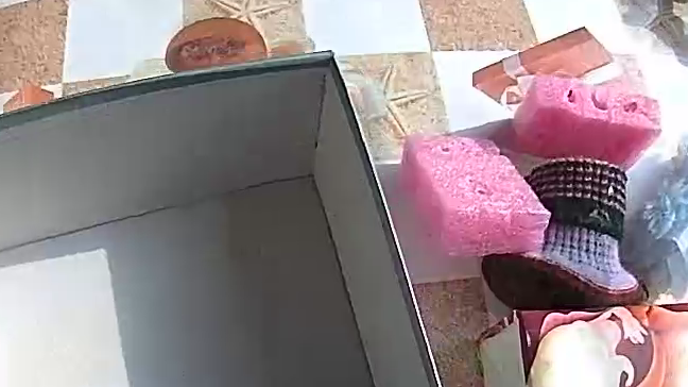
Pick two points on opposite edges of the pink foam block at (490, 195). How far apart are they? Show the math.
Actual size ≈ 5.3 cm
Edges: (410, 195), (535, 195)
Size in pixels = 535 − 410 = 125 px
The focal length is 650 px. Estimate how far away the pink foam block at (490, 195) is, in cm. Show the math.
Distance from the camera = focal length × actual size ÷ size in pixels = 650 × 5.3 ÷ 125 = 27.6 cm
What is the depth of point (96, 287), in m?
0.282
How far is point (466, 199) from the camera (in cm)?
25.9
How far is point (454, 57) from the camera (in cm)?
33.7
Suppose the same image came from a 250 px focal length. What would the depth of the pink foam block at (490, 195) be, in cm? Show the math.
Distance from the camera = focal length × actual size ÷ size in pixels = 250 × 5.3 ÷ 125 = 10.6 cm
